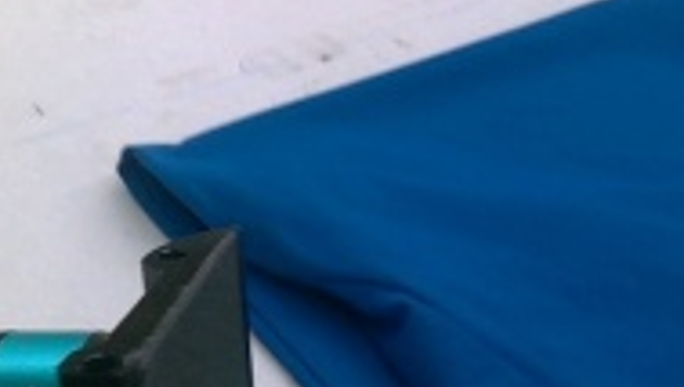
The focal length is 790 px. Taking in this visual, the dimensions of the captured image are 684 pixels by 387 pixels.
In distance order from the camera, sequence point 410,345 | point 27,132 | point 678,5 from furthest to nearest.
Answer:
point 678,5
point 27,132
point 410,345

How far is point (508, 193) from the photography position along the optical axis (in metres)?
0.23

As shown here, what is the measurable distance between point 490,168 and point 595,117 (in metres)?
0.05

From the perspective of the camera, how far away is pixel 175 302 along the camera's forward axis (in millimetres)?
86

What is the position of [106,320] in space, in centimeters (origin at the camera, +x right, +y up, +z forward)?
(-5.4, -2.9, 18.4)

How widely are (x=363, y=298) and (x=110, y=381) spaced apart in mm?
111

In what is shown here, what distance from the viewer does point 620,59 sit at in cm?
29.7

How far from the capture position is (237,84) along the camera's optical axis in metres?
0.27

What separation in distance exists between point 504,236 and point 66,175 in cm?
12.0

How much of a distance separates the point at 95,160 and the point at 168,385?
0.523 feet

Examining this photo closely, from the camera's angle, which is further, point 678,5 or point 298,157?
point 678,5

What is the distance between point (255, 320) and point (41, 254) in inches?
2.22

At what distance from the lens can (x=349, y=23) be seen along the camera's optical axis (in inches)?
12.01

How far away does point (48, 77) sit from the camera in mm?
257

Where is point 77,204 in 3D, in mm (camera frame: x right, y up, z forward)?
(-68, -3, 213)

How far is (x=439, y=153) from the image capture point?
242mm

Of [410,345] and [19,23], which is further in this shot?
[19,23]

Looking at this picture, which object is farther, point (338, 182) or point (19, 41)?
point (19, 41)

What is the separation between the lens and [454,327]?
6.73 inches

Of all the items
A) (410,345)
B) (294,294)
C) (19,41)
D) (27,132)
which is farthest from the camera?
(19,41)

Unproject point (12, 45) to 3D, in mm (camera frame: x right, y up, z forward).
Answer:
(-105, 47, 269)

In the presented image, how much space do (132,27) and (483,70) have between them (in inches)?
4.80

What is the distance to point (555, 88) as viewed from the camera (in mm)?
275
